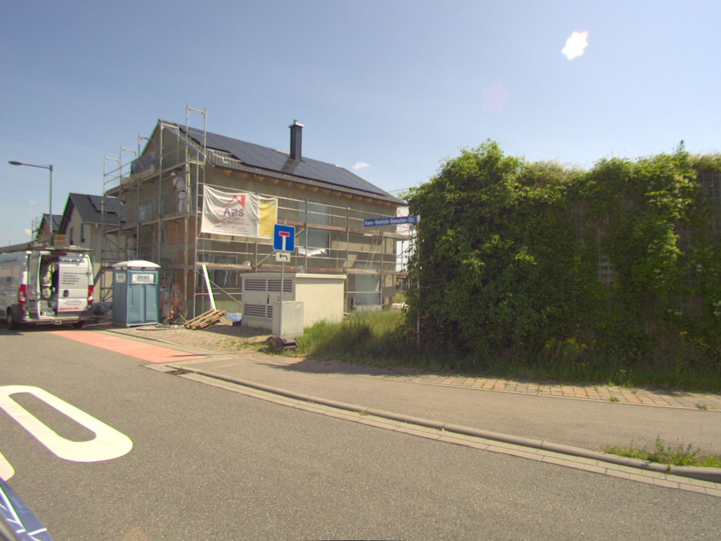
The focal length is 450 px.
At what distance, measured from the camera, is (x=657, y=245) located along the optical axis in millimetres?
7965

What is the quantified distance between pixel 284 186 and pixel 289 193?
44cm

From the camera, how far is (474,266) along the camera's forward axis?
8.46m

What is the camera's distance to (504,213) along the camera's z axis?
9.24 m

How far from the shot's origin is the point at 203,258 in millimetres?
17635

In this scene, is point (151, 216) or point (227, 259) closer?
point (227, 259)

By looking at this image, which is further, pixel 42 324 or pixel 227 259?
pixel 227 259

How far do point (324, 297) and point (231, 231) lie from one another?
5906 millimetres

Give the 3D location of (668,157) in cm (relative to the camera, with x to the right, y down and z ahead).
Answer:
(592, -212, 867)

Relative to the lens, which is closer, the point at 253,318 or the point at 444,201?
the point at 444,201

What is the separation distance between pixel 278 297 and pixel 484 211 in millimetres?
7030

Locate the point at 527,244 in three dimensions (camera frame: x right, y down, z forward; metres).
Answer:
(3.25, -0.49, 8.76)

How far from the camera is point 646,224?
26.8 feet

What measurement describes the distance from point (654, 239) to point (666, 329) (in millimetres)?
1634

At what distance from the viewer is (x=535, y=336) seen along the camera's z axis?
331 inches

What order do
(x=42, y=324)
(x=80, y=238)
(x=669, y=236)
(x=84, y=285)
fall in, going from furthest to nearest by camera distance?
(x=80, y=238) → (x=84, y=285) → (x=42, y=324) → (x=669, y=236)

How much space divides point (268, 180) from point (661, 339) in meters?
15.1

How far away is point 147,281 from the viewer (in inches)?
605

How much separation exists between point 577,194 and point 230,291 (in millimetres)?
13793

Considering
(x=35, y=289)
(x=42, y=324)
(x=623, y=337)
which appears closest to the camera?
(x=623, y=337)

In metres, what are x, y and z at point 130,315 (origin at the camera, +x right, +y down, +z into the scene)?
(-7.67, 1.46, 14.96)

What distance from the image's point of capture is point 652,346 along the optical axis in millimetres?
8195

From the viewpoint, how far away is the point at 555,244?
346 inches
